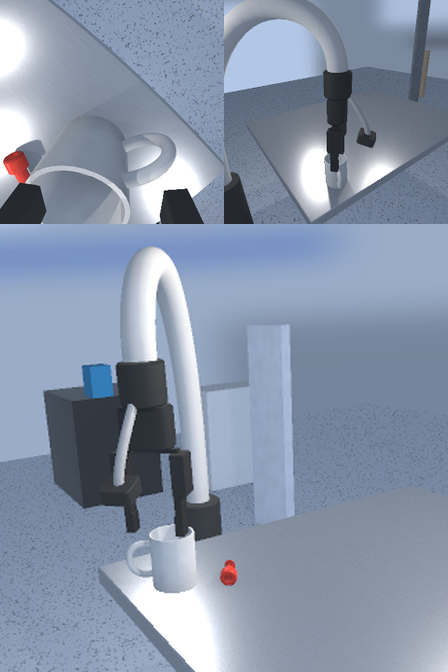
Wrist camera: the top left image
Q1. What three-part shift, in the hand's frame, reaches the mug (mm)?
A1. Left 2 mm, up 19 mm and forward 16 mm

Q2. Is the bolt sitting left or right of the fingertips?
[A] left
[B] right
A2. [A]

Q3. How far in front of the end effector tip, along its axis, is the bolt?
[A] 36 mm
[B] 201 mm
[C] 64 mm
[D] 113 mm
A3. [C]

